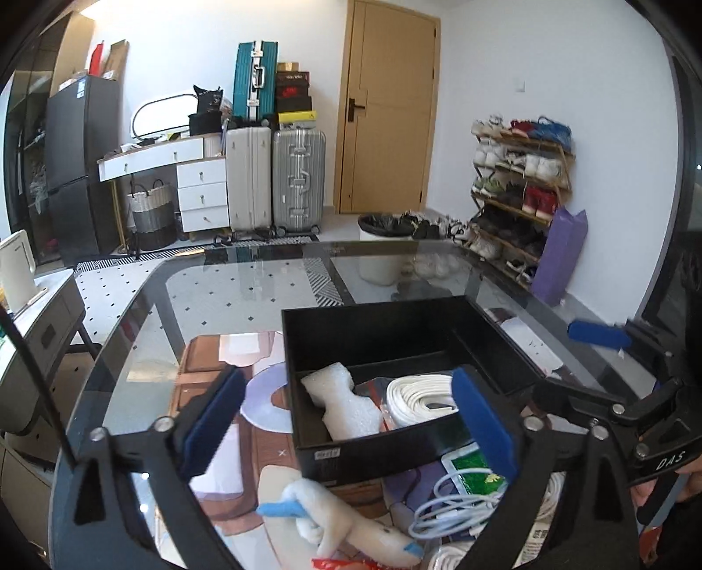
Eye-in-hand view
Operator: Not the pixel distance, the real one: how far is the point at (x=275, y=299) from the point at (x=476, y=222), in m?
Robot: roughly 1.70 m
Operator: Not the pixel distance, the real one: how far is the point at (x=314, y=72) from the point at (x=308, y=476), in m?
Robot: roughly 2.43 m
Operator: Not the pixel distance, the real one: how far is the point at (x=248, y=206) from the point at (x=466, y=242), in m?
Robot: roughly 1.59 m
